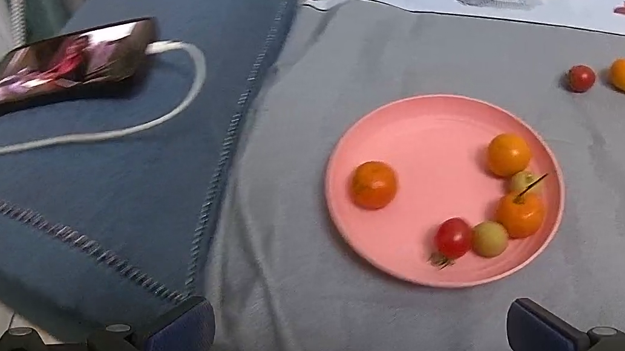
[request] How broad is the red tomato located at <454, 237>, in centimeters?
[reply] Looks like 3.0 centimeters.
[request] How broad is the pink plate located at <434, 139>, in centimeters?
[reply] Looks like 20.0 centimeters.
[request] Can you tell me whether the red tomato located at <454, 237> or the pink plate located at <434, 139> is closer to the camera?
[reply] The nearer one is the red tomato.
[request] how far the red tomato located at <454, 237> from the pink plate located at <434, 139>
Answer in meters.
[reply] Looks like 0.118 meters.
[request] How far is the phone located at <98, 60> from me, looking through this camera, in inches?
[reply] 10.9 inches, roughly.
